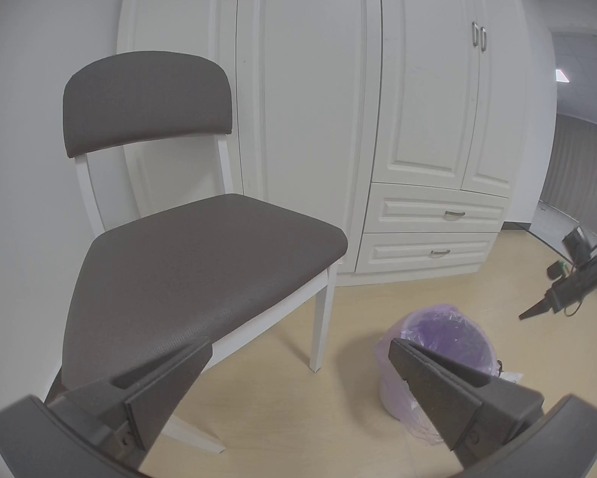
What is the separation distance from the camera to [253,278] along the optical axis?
20.5cm

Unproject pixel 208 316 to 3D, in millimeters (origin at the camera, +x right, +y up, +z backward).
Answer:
(-81, -68, -159)

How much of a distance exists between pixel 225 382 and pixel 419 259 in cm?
85.7

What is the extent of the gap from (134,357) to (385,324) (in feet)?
2.370

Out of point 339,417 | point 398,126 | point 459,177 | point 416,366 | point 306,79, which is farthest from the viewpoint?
point 459,177

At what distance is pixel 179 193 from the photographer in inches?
22.16

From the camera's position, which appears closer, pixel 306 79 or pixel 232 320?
pixel 232 320

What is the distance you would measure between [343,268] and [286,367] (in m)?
0.422

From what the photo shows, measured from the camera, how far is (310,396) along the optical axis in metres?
0.433

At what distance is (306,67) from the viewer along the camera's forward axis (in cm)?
42.4

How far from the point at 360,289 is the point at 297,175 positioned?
53.9cm

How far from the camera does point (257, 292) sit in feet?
0.629

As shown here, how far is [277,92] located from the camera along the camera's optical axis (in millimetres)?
454

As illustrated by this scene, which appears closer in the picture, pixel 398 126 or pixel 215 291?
pixel 215 291

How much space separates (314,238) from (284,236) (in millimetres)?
43

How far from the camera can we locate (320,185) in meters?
0.594

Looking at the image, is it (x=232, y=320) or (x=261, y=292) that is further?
(x=261, y=292)

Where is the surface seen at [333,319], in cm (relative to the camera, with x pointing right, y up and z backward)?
(12.7, -29.1, -67.5)

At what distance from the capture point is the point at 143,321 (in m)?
0.142

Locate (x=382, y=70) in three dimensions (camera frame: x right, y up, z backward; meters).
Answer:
(0.236, 0.479, -0.429)

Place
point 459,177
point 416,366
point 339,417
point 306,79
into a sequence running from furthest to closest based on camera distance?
point 459,177 > point 306,79 > point 339,417 > point 416,366

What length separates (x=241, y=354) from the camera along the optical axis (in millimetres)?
543

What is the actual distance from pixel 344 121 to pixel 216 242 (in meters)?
0.481
